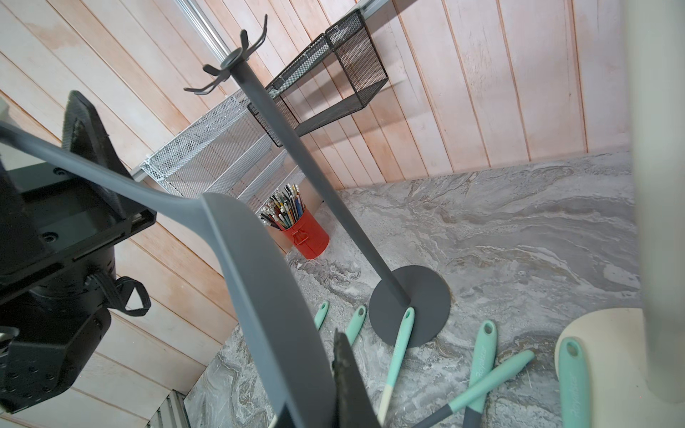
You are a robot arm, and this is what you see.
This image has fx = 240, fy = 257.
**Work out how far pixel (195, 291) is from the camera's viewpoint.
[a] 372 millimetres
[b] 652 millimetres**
b

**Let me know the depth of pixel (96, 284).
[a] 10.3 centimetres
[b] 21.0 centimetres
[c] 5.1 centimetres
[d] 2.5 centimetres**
b

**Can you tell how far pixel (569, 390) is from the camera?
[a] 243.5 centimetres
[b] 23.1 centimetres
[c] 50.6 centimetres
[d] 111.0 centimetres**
b

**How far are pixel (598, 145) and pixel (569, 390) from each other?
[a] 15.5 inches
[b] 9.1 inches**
a

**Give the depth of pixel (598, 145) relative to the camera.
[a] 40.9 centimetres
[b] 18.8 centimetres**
a

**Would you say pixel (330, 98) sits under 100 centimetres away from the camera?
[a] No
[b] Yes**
b

